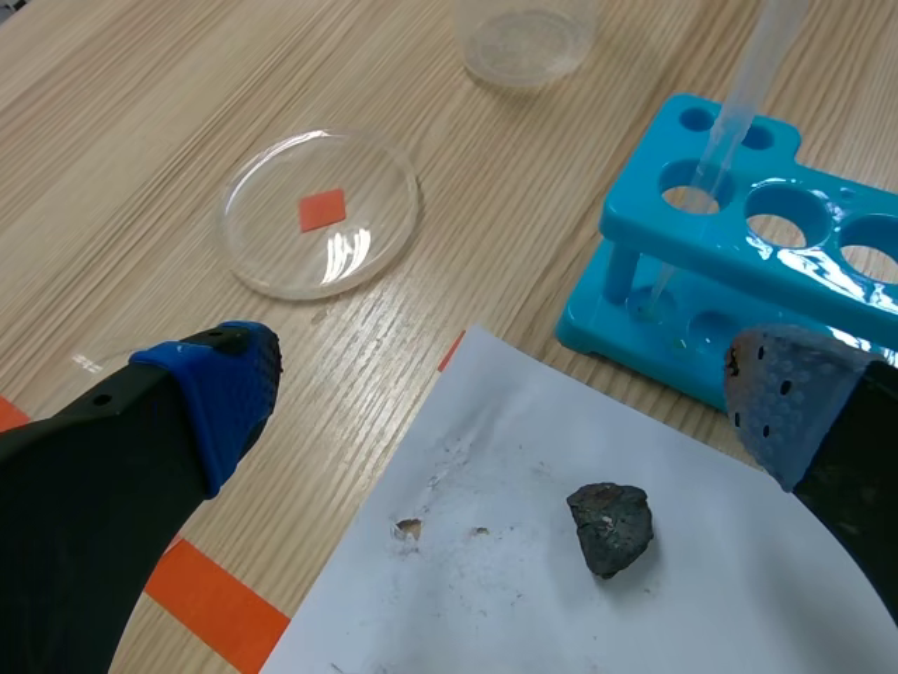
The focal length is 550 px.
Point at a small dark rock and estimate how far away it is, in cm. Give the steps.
Location: (611, 527)
Edges: (602, 483), (626, 566)
Apparent span = sqrt((626 - 602)^2 + (566 - 483)^2) = 86 px
Actual span ≈ 2.6 cm
Distance = focal length * actual span / apparent span = 550 * 2.6 / 86 = 16.6 cm
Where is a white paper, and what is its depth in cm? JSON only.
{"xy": [561, 603], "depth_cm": 16.6}
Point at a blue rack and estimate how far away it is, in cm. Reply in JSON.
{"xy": [758, 267], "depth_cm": 12.7}
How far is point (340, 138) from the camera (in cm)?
26.7
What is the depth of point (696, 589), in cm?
16.3
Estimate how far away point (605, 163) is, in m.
0.241
